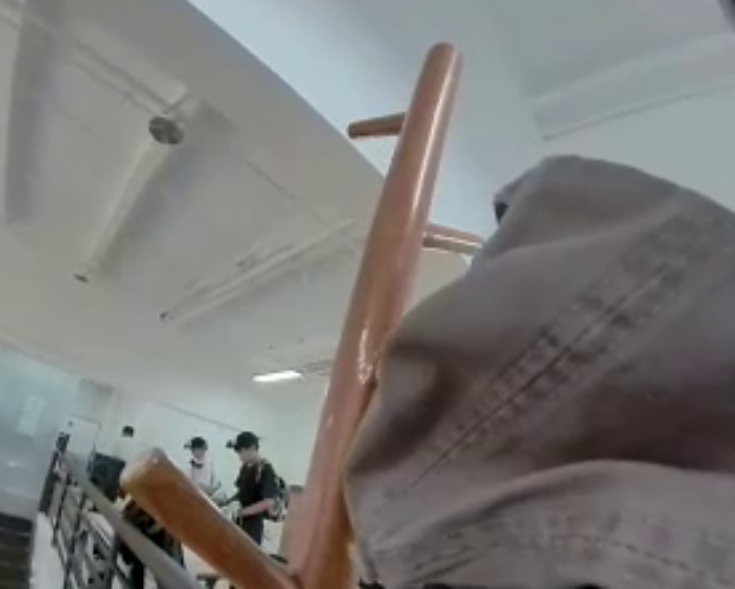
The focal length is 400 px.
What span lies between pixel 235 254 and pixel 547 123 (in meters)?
3.28

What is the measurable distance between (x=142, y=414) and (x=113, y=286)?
6.383ft

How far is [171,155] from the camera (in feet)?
10.71

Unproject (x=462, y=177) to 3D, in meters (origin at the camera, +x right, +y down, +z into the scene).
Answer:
(0.340, -0.443, 1.485)

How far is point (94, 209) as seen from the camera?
164.86 inches

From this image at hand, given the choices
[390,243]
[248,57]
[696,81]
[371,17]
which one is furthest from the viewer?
[696,81]

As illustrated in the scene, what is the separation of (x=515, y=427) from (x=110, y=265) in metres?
6.12

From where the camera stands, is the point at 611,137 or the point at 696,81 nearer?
the point at 696,81

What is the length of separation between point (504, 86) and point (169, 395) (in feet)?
19.41

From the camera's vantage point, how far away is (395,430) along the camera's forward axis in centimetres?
11.9

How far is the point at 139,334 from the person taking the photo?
5.76 metres

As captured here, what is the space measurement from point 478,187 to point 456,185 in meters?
0.20

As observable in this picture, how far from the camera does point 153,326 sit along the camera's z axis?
5916 millimetres

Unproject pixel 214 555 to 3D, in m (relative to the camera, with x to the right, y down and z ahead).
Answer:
(-0.056, 0.086, 0.116)

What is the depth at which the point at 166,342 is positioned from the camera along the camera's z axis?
5.99 metres

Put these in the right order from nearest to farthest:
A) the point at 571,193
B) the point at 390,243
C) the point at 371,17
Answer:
1. the point at 571,193
2. the point at 390,243
3. the point at 371,17

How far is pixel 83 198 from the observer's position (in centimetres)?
406.5

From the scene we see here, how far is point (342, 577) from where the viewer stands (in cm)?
13.9

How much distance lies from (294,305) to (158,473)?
491.8 cm

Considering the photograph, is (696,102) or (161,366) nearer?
(696,102)

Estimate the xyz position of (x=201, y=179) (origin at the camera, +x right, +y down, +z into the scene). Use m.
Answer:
(-1.418, -1.005, 3.452)

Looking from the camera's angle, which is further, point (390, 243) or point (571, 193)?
point (390, 243)

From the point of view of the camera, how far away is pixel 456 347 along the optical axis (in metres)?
0.11
